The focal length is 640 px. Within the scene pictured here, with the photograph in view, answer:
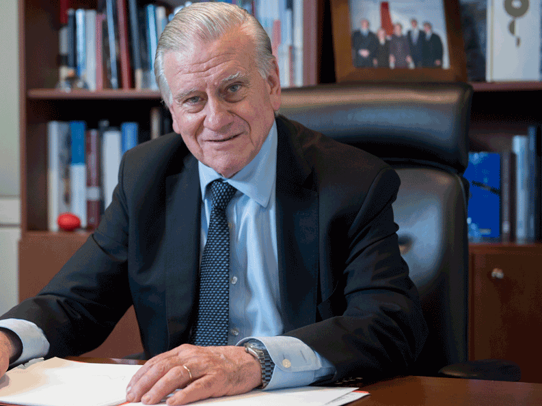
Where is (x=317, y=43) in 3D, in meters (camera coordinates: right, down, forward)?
(0.15, -0.50, 2.03)

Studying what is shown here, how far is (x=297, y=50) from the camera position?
6.81 feet

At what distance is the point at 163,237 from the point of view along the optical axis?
4.29ft

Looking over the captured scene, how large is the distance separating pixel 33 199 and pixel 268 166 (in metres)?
1.25

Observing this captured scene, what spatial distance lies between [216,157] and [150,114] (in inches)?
52.7

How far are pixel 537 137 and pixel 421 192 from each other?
80cm

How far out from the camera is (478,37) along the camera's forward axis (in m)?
2.23

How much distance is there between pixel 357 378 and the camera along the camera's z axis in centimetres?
92

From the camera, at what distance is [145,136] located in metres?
2.29

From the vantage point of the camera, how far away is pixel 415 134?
4.64ft

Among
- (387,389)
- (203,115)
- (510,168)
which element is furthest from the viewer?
(510,168)

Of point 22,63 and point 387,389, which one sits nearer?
point 387,389

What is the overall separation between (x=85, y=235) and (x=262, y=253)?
1043 mm

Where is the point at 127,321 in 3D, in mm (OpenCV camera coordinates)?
(-477, 395, 2105)

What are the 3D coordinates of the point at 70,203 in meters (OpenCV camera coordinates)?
(-0.73, 0.00, 2.30)

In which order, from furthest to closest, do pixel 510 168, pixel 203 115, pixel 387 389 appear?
pixel 510 168
pixel 203 115
pixel 387 389

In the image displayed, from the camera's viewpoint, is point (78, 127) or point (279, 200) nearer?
point (279, 200)

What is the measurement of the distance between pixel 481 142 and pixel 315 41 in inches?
28.0

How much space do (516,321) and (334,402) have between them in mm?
1251

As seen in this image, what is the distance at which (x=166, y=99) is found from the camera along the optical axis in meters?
1.32

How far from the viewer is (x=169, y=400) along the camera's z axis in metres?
0.74

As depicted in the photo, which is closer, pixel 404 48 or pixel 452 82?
pixel 452 82

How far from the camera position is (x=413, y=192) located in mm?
1406
